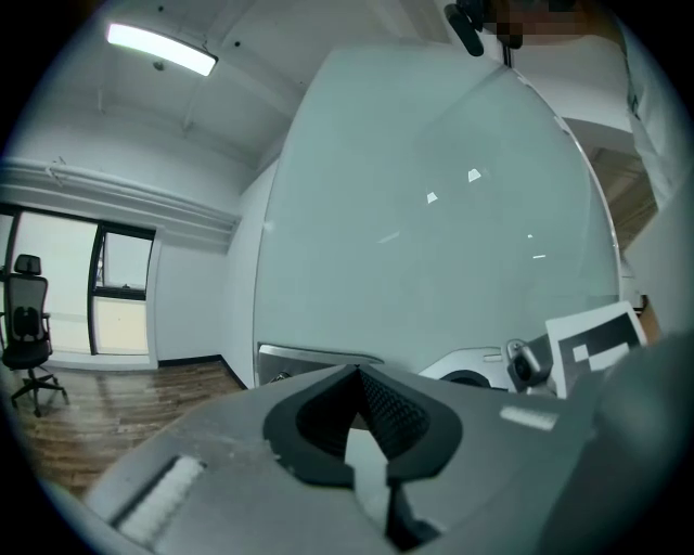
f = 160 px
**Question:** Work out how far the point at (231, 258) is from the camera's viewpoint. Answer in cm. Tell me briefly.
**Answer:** In camera coordinates, the point at (231, 258) has a depth of 188.3 cm.

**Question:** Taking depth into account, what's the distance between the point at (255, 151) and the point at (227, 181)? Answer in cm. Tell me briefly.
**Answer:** The point at (255, 151) and the point at (227, 181) are 66.9 cm apart.

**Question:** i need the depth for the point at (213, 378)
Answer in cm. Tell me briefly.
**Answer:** From the lens, the point at (213, 378) is about 137.8 cm away.

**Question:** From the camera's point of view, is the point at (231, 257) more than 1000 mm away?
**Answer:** Yep

